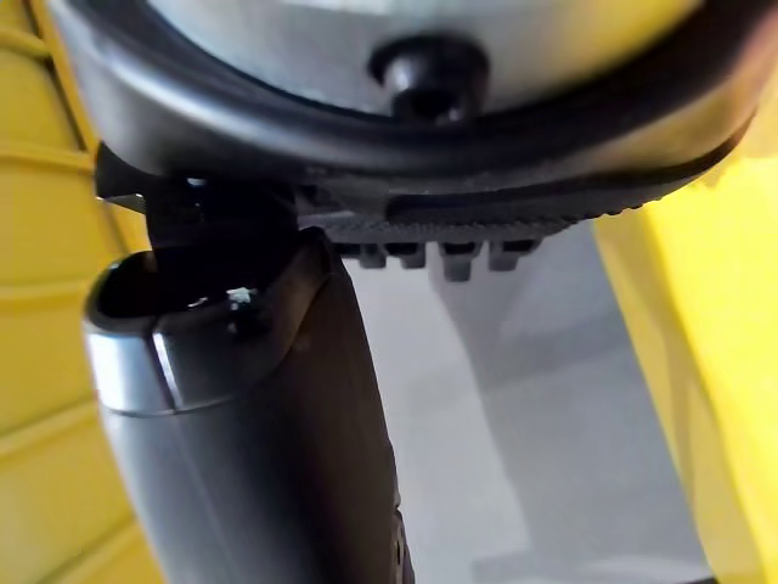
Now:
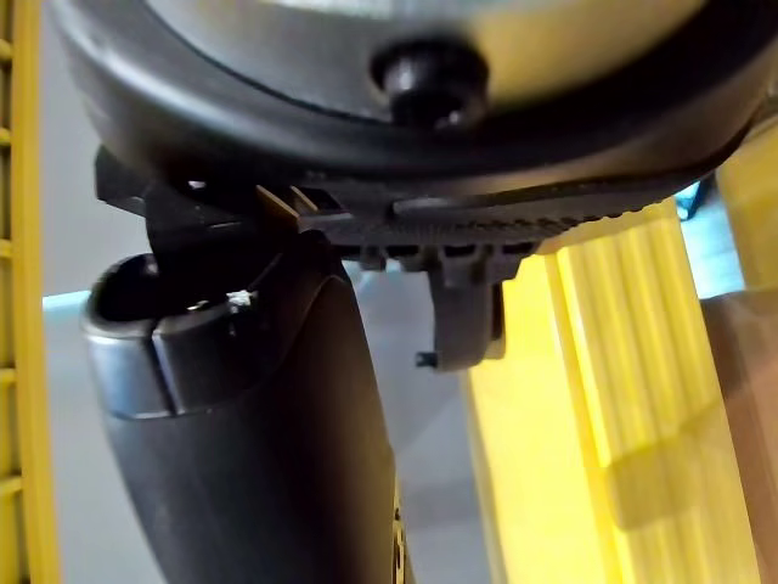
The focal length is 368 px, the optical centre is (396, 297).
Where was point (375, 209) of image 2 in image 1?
on the gripper
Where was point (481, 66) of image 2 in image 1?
on the gripper
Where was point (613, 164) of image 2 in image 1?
on the gripper
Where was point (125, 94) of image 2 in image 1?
on the gripper
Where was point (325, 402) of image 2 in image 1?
on the gripper
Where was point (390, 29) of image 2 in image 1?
moved
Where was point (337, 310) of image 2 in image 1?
on the gripper
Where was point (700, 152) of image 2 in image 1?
on the gripper
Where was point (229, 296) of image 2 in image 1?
on the gripper
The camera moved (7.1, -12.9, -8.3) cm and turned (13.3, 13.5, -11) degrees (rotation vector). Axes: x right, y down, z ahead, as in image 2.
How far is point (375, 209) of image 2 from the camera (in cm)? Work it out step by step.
Same point in image 1: it moves with the camera, so can't triangulate
Depth ≈ 6.8 cm
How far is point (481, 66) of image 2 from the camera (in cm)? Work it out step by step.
Same point in image 1: it moves with the camera, so can't triangulate
Depth ≈ 4.9 cm
